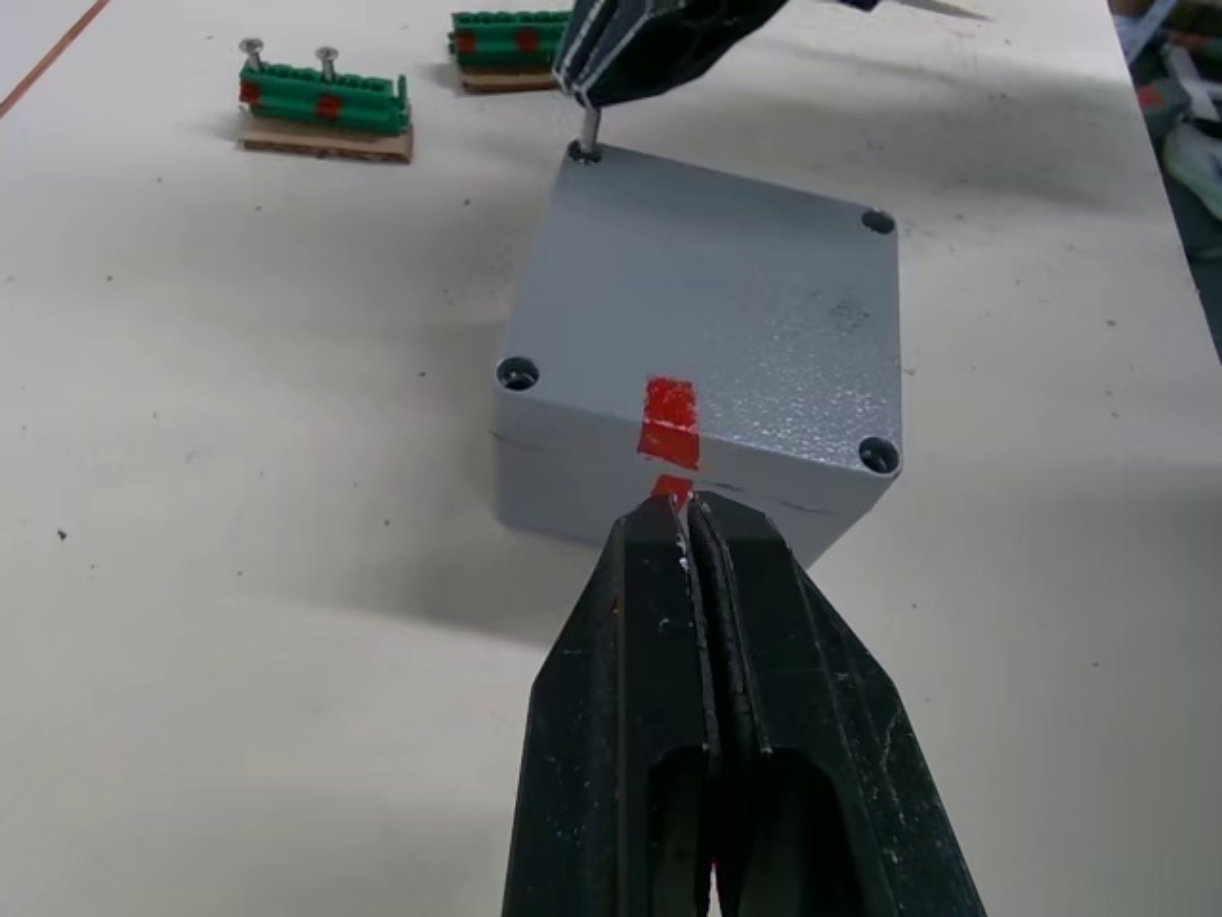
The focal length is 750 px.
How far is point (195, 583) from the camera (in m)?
0.16
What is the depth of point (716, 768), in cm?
6.0
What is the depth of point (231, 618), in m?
0.16
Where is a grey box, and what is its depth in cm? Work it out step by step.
Position in the image: (575, 488)
Edges: (509, 326), (902, 405)
Apparent size = √((902 − 509)² + (405 − 326)²) = 401 px
True size ≈ 7.4 cm
Distance = focal length × true size / apparent size = 750 × 7.4 / 401 = 13.8 cm
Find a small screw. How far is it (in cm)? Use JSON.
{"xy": [589, 134], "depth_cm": 15.8}
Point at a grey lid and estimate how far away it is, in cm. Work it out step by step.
Position in the image: (736, 308)
Edges: (507, 324), (902, 414)
Apparent size = √((902 − 507)² + (414 − 324)²) = 405 px
True size ≈ 7.4 cm
Distance = focal length × true size / apparent size = 750 × 7.4 / 405 = 13.7 cm
